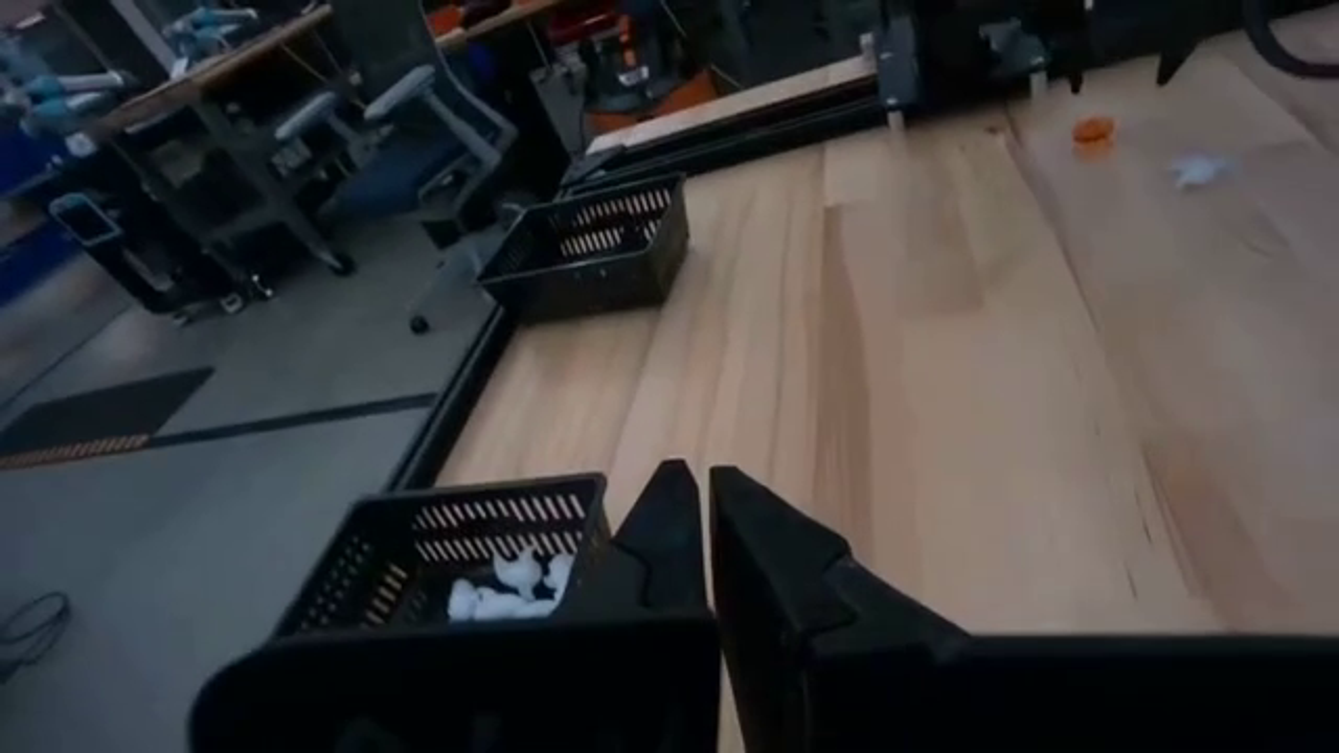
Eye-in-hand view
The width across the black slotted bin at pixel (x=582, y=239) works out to 160 mm.
